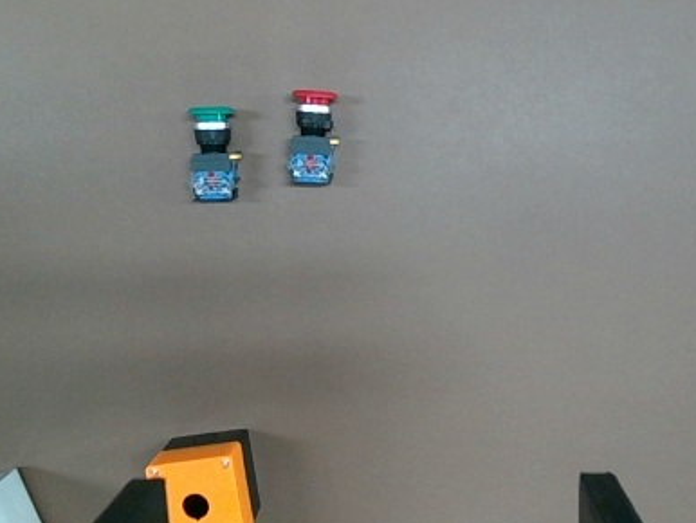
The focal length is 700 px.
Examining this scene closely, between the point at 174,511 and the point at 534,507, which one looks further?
the point at 534,507

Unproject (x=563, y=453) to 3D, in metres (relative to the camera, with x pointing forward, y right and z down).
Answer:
(0.628, 0.198, 0.176)

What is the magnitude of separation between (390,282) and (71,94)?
0.320m

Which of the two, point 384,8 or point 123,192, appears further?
point 123,192

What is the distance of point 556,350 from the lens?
24.26 inches

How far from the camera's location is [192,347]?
2.108ft

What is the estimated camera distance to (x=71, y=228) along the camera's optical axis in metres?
0.637

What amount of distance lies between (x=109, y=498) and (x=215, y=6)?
45.1 cm

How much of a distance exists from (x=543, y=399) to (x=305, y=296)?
0.767 ft

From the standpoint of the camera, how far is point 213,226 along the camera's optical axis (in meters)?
0.626

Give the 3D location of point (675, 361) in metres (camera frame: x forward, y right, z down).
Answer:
(0.608, 0.297, 0.091)

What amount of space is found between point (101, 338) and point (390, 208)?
0.282 m

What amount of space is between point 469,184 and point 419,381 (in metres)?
0.182

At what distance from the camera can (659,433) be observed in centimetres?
61.8

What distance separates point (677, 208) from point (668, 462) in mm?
235

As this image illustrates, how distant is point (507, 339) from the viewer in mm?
619

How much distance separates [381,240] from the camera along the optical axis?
0.616m

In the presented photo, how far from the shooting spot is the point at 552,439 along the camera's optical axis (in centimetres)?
62.8

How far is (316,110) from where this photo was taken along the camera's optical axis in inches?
22.81

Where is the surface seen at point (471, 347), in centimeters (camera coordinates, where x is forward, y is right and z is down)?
(62.2, 11.2, 7.7)

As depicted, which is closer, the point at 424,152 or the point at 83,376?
the point at 424,152
